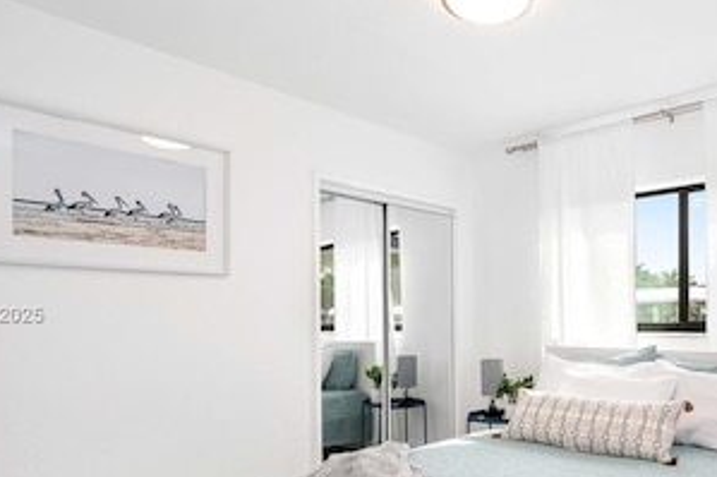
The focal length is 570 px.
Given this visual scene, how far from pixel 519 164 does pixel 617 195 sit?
95 cm

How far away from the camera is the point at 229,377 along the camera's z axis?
326 centimetres

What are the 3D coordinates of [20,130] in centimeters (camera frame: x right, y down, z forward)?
(-130, -40, 287)

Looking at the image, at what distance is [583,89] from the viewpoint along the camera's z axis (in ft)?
10.5

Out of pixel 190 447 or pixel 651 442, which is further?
pixel 190 447

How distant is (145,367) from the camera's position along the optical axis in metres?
3.04

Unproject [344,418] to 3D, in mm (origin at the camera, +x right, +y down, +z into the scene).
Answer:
(-55, 1201, 3754)

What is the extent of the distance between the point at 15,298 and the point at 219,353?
0.88 metres

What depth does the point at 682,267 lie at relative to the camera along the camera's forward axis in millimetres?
3169

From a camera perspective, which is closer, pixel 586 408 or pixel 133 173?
pixel 586 408

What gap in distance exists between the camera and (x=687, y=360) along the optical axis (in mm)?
2732

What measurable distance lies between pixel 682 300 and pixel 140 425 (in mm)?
3042

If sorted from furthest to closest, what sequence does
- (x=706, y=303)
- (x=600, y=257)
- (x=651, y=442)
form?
(x=600, y=257)
(x=706, y=303)
(x=651, y=442)

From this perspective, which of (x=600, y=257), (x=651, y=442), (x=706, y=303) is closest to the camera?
(x=651, y=442)

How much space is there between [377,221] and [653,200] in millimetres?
1866

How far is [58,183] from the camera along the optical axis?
292 centimetres

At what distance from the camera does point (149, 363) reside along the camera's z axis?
3056 millimetres

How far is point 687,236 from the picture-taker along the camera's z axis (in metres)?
3.18

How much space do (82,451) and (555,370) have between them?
91.3 inches

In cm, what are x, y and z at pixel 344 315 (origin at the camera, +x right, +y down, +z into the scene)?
(-4, 53, 383)

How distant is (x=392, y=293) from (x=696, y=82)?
7.63 feet

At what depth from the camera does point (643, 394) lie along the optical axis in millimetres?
2434
